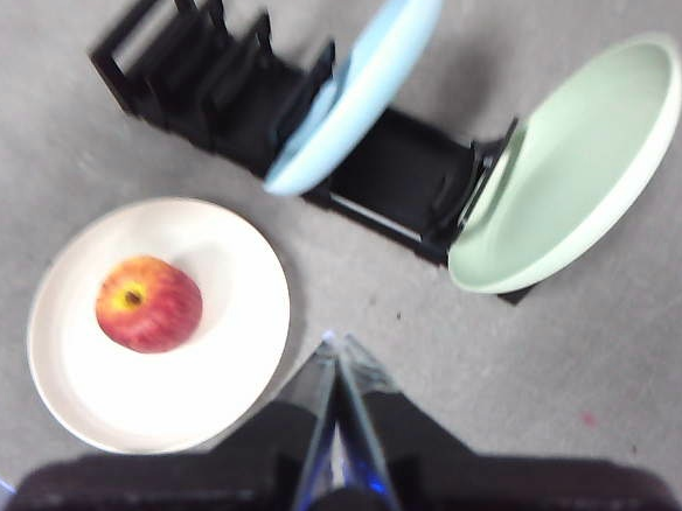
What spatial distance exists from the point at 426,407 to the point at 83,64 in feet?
1.513

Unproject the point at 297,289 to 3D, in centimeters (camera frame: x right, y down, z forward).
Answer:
(-3.7, 2.9, 44.3)

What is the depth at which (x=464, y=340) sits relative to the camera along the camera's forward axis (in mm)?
424

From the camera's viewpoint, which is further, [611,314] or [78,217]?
[78,217]

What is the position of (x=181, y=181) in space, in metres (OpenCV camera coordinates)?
(-0.145, -0.068, 0.480)

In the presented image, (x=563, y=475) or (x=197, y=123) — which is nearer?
(x=563, y=475)

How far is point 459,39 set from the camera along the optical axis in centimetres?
53.0

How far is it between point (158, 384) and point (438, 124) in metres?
0.335

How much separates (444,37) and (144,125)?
0.308 metres

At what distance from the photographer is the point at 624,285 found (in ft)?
1.433

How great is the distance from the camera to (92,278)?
1.435 ft

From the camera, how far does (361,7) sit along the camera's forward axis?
0.546 metres

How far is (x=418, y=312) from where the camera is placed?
433 mm

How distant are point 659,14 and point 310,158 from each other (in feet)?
1.451

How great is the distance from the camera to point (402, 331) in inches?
16.85

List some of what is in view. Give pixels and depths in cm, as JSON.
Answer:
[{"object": "rack", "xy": [237, 95], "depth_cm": 48.7}, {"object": "plate", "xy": [218, 345], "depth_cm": 42.2}, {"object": "apple", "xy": [151, 305], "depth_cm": 36.6}]

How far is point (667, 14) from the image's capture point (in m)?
0.536

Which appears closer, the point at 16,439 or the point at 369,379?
the point at 369,379
